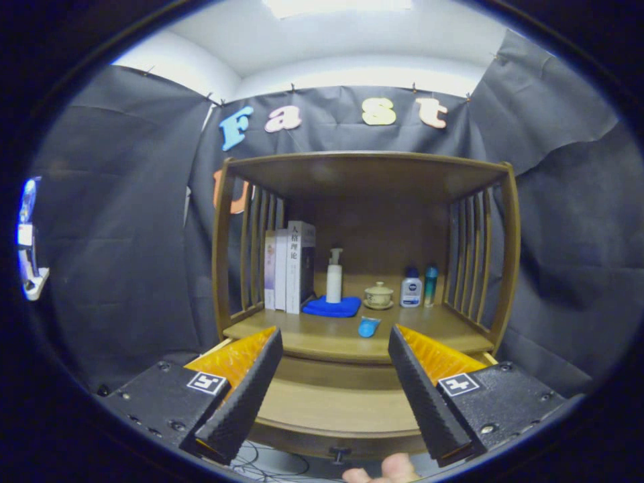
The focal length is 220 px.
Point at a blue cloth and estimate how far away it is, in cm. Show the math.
Pixel: (343, 309)
Endpoints: (305, 305), (359, 307)
Apparent size = √((359 - 305)² + (307 - 305)²) = 54 px
Physical size ≈ 13.9 cm
Distance = focal length · physical size / apparent size = 220 · 13.9 / 54 = 56.6 cm
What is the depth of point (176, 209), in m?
0.88
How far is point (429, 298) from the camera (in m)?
0.60
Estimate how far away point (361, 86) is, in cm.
102.9
